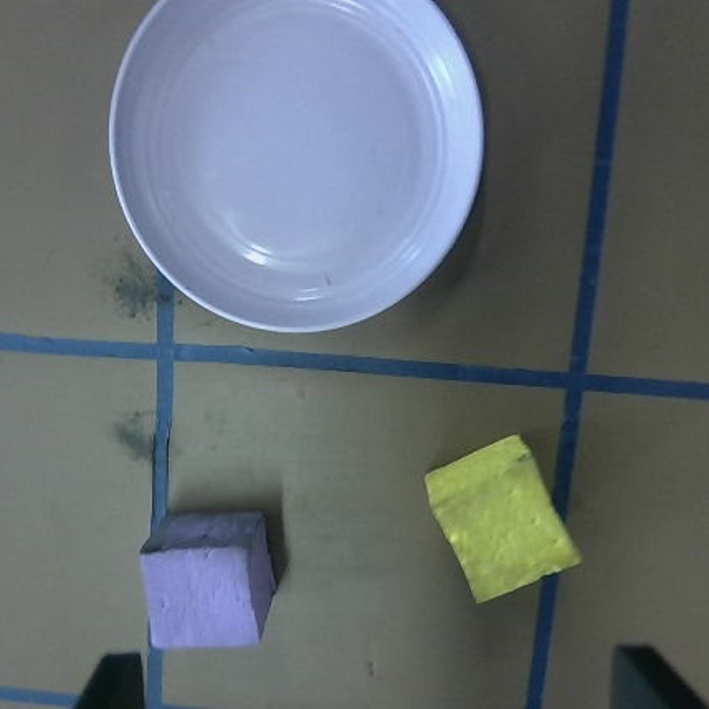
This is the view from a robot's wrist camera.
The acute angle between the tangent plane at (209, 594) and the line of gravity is 89°.
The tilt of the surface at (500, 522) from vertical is 89°.
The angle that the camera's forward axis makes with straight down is 8°.
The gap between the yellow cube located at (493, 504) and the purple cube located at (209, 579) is 0.097 m.
